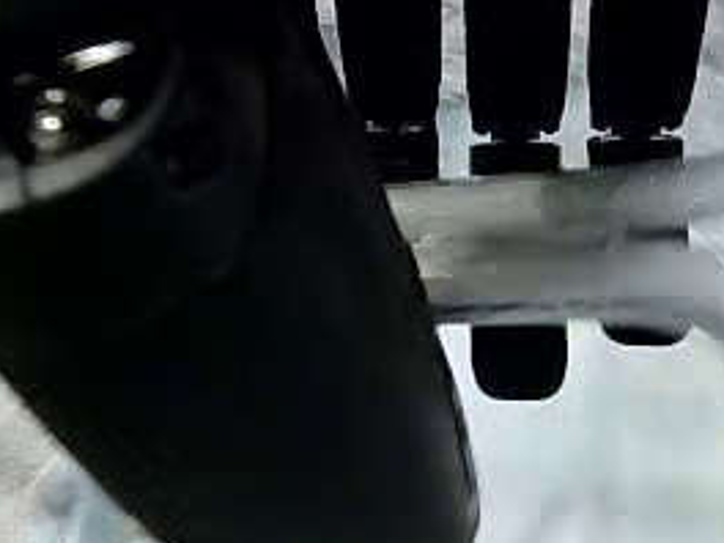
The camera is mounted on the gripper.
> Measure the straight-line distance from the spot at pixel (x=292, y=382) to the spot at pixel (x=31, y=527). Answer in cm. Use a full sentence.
The spot at pixel (x=292, y=382) and the spot at pixel (x=31, y=527) sit about 72.3 centimeters from each other.
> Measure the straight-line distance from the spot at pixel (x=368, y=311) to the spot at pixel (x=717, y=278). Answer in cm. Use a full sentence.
The spot at pixel (x=368, y=311) and the spot at pixel (x=717, y=278) sit about 4.9 centimeters from each other.
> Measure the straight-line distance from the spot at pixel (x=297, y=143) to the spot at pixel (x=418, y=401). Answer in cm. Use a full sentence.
The spot at pixel (x=297, y=143) and the spot at pixel (x=418, y=401) sit about 2.9 centimeters from each other.
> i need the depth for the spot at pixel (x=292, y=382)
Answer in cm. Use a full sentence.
From the look of it, the spot at pixel (x=292, y=382) is 7.2 centimeters from the camera.
